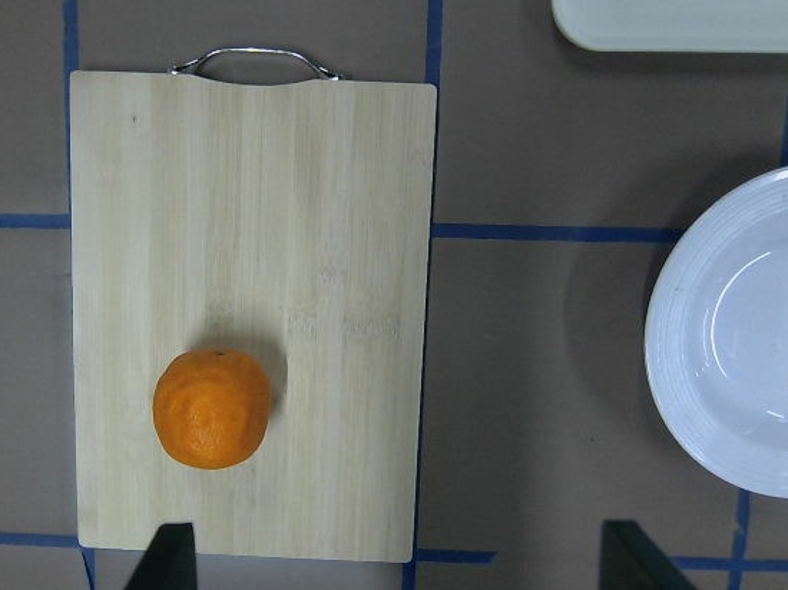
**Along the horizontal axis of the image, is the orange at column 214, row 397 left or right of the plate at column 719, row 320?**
left

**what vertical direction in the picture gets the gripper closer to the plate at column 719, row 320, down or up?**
up

